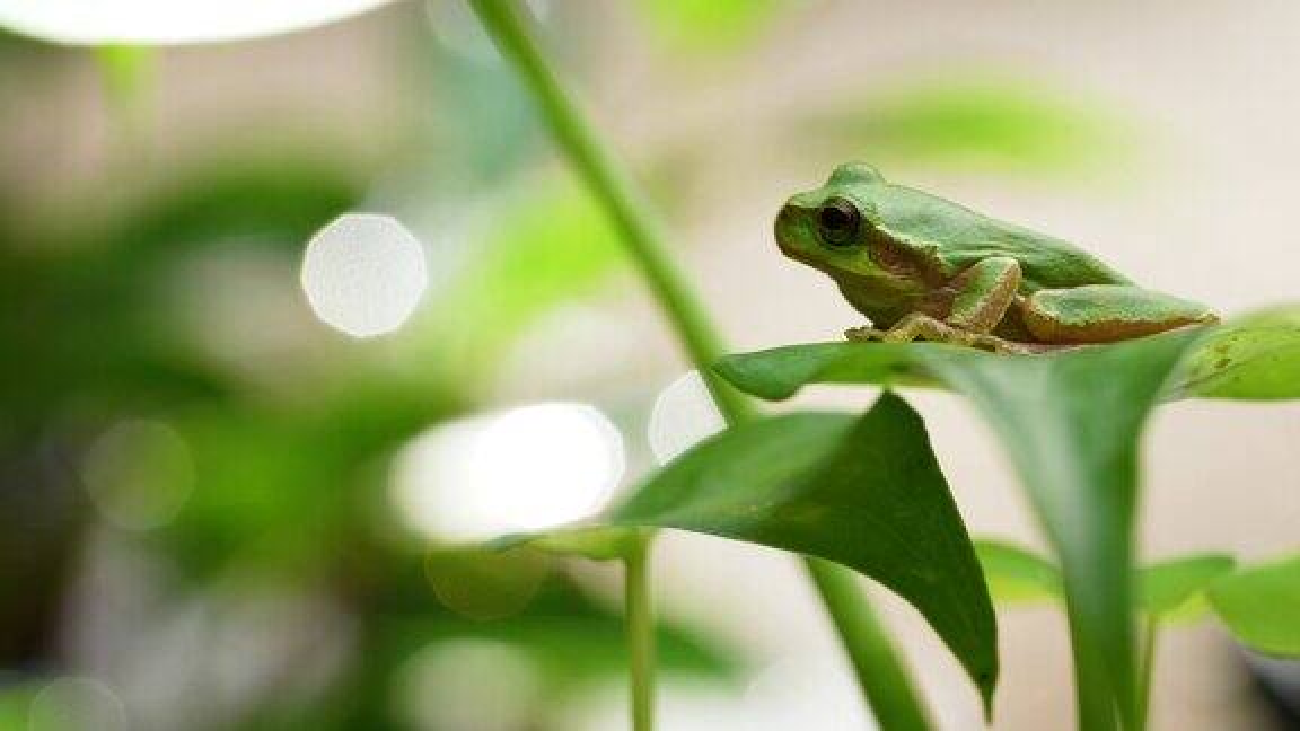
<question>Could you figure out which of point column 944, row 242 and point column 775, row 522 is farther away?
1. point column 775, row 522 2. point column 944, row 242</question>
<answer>2</answer>
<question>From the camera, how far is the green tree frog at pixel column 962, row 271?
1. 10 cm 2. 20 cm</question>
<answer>2</answer>
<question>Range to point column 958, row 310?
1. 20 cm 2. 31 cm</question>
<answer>1</answer>
